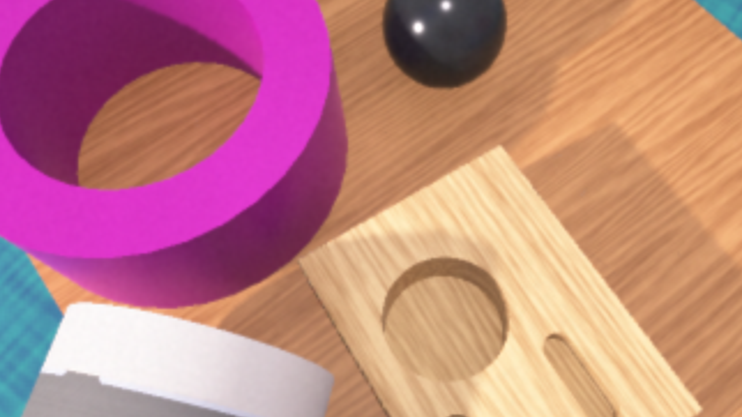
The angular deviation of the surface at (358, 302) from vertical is 90°.
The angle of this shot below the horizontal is 66°.
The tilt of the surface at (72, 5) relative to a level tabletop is 90°.
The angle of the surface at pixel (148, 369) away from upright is 87°.
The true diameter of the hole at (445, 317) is 4 centimetres.
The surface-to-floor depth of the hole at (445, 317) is 2 centimetres.
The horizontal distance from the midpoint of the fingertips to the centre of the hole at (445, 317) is 4 centimetres.
